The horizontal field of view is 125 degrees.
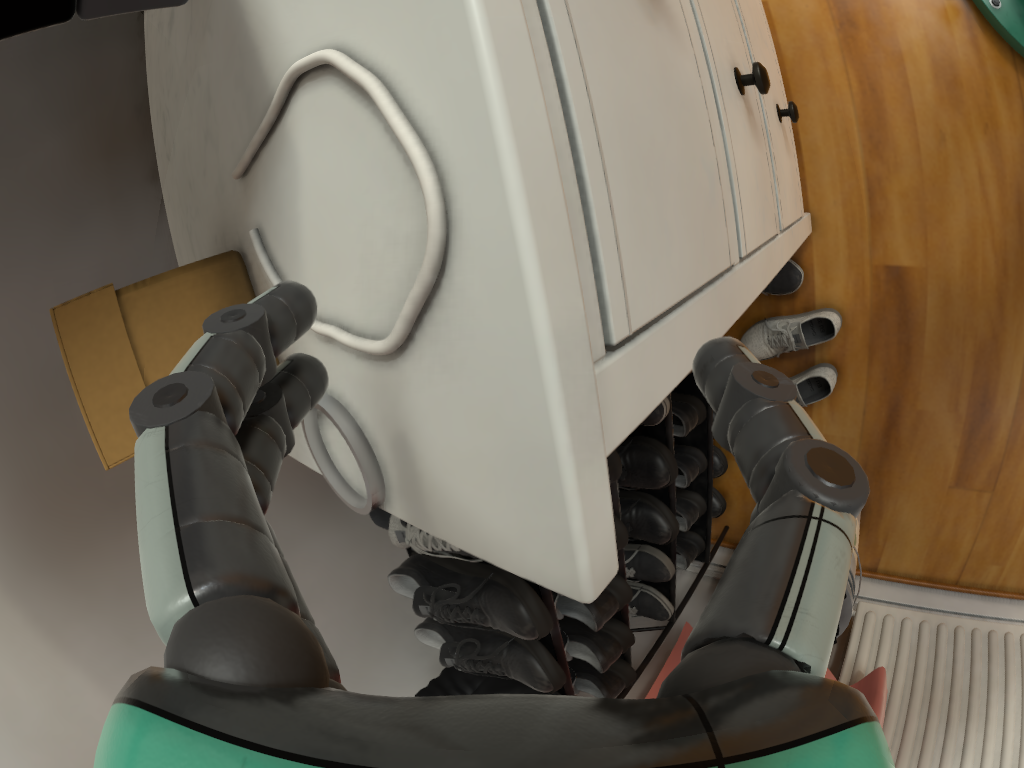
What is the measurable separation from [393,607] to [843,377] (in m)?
1.077

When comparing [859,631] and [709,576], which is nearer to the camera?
[859,631]

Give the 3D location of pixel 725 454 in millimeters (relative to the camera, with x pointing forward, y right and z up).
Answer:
(1142, 565, -187)

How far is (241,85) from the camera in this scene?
18.2 centimetres

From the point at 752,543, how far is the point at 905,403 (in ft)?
3.559

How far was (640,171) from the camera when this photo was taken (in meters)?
0.200

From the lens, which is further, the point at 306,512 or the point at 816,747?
the point at 306,512

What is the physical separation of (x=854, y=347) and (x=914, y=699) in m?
0.764

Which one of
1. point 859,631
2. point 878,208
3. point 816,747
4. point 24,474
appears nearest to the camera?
point 816,747

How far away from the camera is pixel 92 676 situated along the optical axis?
40.0cm

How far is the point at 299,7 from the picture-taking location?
13.1cm

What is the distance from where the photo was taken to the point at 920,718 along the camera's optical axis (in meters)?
0.485

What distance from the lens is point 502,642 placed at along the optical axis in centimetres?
60.6

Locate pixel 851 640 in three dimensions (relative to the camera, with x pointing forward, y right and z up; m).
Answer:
(0.732, 0.750, -0.566)

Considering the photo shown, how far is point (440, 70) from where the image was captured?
0.346 feet

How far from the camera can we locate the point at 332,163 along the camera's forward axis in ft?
0.501

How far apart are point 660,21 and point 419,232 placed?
22.9 cm

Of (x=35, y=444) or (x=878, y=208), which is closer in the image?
(x=35, y=444)

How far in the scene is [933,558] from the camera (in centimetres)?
79.4

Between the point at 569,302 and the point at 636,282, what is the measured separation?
88mm

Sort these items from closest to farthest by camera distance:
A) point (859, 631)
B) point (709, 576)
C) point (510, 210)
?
point (510, 210) → point (859, 631) → point (709, 576)

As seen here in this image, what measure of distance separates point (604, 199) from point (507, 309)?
0.085 meters

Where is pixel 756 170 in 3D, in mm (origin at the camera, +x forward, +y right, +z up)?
(388, 243, 212)
